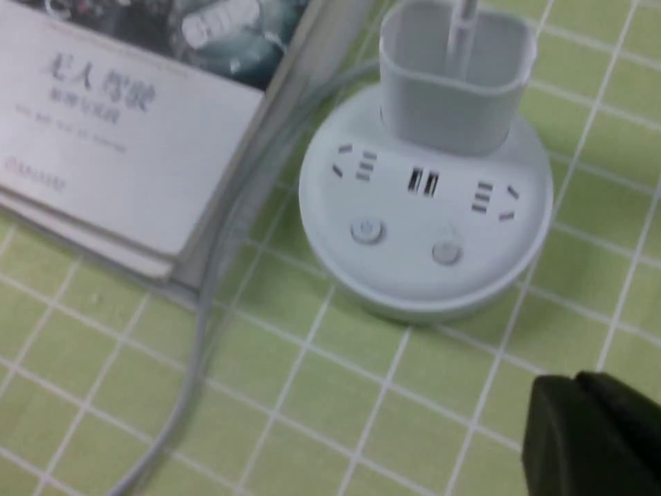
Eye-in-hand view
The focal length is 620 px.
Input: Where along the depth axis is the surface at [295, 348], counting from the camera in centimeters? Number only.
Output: 33.8
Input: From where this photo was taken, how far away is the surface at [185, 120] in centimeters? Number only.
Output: 34.6
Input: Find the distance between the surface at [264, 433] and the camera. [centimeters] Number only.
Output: 32.5
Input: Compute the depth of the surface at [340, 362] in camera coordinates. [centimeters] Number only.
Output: 33.4
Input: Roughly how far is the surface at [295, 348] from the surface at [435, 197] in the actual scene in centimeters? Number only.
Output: 11.1
